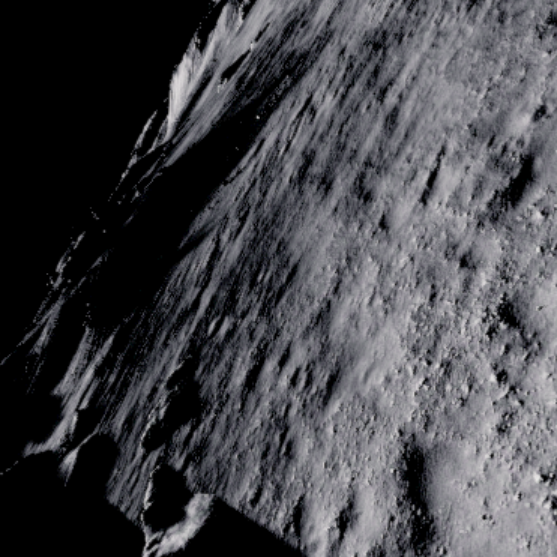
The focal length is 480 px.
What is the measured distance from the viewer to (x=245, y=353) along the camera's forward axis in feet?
37.9

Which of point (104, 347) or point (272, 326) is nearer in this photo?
point (272, 326)

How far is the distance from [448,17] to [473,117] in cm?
507

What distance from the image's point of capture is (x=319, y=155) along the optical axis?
1520cm

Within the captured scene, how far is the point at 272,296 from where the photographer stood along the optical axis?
12182 millimetres

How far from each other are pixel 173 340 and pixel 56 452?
8.53m

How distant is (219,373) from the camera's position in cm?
1202

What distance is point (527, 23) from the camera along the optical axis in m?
9.89

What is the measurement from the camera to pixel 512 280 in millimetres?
6515

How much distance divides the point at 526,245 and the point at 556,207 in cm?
55

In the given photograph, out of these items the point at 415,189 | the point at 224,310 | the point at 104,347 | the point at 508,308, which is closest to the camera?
the point at 508,308

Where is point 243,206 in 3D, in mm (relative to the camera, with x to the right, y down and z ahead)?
(-1408, -2608, 18683)

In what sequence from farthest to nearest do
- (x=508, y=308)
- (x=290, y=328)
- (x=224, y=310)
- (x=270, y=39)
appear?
(x=270, y=39) > (x=224, y=310) > (x=290, y=328) > (x=508, y=308)

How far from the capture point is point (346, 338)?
28.6 feet

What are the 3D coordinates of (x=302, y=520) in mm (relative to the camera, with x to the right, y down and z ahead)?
(354, 3650, 6890)

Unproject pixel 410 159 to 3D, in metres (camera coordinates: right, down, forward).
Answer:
(2.59, -2.30, 10.53)

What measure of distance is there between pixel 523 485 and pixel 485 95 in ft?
23.6

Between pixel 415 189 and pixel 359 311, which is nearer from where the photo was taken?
pixel 359 311

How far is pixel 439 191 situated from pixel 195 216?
16.5 metres

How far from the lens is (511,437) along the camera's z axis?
5218 mm

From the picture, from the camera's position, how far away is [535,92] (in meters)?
8.46

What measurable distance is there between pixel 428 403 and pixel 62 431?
1992cm

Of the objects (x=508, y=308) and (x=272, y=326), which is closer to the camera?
(x=508, y=308)
